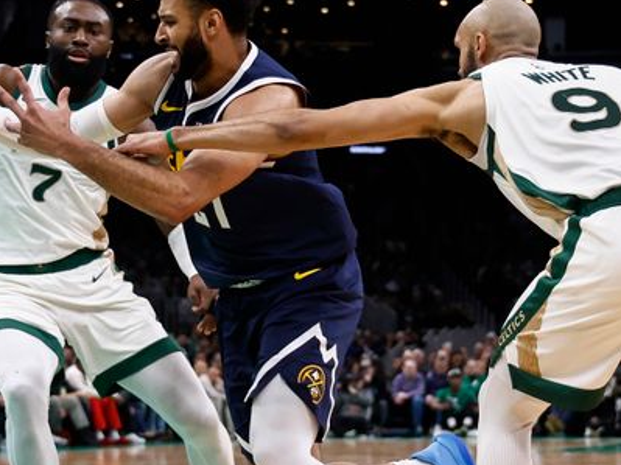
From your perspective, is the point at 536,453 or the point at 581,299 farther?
the point at 536,453

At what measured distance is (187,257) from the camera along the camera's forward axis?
567 cm

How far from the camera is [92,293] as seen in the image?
5.83 m

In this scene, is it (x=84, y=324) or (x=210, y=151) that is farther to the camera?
(x=84, y=324)

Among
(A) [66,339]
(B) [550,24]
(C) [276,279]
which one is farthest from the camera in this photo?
(B) [550,24]

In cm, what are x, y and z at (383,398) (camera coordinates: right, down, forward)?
(104, 236, 2309)

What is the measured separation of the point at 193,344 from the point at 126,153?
830 inches

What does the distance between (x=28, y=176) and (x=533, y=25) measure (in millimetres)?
2190

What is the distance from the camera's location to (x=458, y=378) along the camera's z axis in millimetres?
22423

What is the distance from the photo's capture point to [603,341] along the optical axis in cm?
406

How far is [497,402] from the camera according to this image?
4.22 metres

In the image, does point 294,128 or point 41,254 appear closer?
point 294,128

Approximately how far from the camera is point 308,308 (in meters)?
4.90

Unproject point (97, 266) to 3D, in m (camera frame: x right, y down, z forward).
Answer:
(-0.78, 0.13, 5.94)

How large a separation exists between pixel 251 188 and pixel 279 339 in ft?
1.57

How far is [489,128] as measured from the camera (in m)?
4.19

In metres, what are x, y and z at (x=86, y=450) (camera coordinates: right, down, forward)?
(-2.49, 2.42, 17.95)

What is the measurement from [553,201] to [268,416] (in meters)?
1.12

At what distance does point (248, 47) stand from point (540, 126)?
1.23m

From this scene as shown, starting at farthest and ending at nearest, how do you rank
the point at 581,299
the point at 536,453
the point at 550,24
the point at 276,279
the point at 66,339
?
the point at 550,24 > the point at 536,453 > the point at 66,339 > the point at 276,279 > the point at 581,299

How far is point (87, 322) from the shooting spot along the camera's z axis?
18.9ft

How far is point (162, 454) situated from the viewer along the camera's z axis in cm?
1680

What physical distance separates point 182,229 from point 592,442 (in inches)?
577
